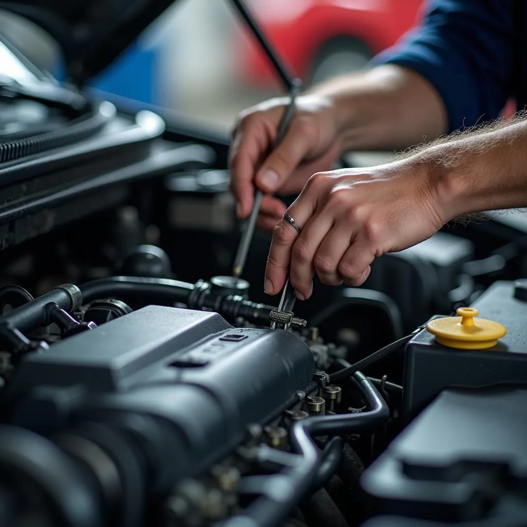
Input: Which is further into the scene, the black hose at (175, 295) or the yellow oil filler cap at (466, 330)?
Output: My answer is the black hose.
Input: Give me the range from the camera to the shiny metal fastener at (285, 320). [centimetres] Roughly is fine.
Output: Roughly 89 cm from the viewpoint.
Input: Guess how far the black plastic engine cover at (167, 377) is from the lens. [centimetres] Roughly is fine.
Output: It's roughly 73 cm from the lens.
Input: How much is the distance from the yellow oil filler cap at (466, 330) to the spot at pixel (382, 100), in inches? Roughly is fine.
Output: They're about 25 in apart.
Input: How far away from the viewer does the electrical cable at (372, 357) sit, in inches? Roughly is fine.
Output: Looks like 36 in.
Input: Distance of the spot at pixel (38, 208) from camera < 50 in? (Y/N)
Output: Y
